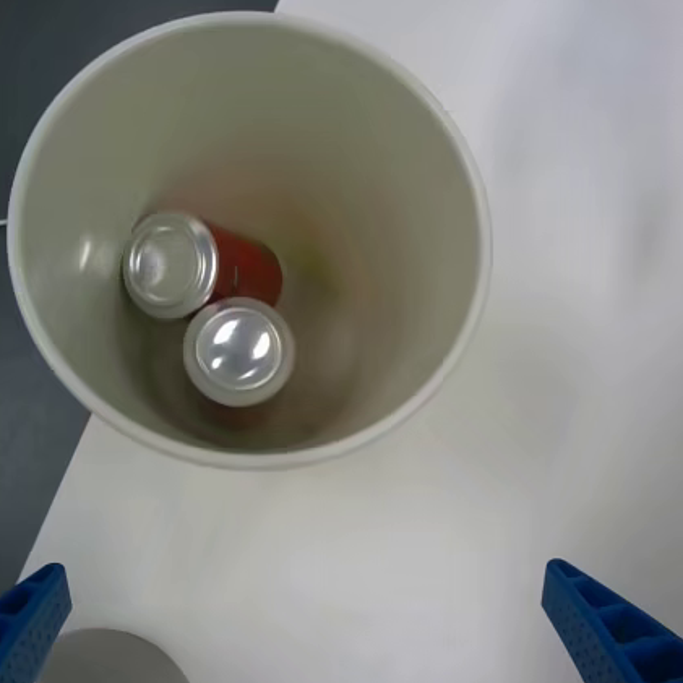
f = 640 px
[request] Does the green bin have a width larger than 400 mm? Write 1 for yes and 0 for no.
[reply] 0
[request] i need the depth for the red can located at (185, 265)
Use a full sentence.
[reply] The scene depth at the red can located at (185, 265) is 373 mm.
[request] Please estimate how far the red can located at (185, 265) lies from the silver-topped can located at (240, 347). Use a full sentence.
[reply] The red can located at (185, 265) and the silver-topped can located at (240, 347) sit about 61 mm from each other.
